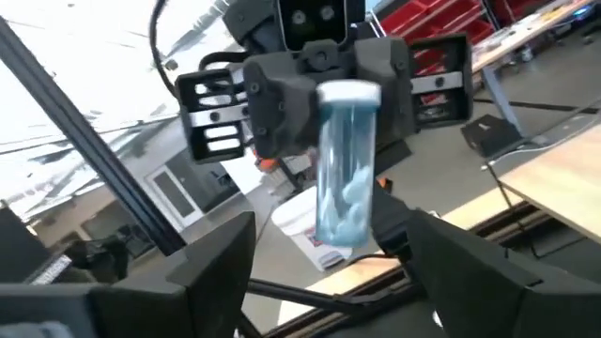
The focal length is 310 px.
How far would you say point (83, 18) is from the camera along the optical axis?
9.635 ft

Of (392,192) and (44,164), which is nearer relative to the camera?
(392,192)

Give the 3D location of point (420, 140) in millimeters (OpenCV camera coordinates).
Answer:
(1518, -388, 3869)

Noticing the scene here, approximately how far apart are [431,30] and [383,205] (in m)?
4.174

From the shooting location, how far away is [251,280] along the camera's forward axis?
55.9 centimetres

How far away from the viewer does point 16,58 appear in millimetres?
479

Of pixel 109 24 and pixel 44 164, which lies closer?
pixel 109 24

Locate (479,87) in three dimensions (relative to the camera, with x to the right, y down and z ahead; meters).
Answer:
(2.270, -1.059, 3.835)

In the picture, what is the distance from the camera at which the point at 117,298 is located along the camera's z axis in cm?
3.9

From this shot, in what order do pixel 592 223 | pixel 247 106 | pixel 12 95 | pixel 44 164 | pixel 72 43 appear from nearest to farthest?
pixel 247 106
pixel 592 223
pixel 12 95
pixel 72 43
pixel 44 164

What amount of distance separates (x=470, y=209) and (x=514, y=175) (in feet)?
0.816

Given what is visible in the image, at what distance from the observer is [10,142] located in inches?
106.61

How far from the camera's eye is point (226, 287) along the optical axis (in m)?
0.077

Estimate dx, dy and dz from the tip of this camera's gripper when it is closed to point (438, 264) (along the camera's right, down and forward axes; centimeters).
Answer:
(2.8, 0.8, -2.4)

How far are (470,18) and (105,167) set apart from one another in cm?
455.0

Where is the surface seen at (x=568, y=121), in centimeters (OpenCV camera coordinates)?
(201.5, -37.1, 225.9)

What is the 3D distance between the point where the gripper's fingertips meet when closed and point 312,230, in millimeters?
2342

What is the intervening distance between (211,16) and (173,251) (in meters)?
3.812

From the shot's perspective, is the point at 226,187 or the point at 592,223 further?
the point at 226,187

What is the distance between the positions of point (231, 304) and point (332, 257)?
8.282ft

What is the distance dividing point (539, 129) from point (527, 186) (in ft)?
8.666

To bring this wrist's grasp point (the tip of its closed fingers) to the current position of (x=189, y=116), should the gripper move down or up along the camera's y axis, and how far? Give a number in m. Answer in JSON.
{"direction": "up", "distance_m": 0.052}

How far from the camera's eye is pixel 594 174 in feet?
1.067

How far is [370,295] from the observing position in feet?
1.836

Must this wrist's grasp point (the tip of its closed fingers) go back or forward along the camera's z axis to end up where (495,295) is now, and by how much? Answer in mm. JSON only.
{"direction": "back", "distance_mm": 45}

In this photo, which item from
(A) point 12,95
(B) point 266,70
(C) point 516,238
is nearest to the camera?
(B) point 266,70

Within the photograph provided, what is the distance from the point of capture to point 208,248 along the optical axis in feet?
0.243
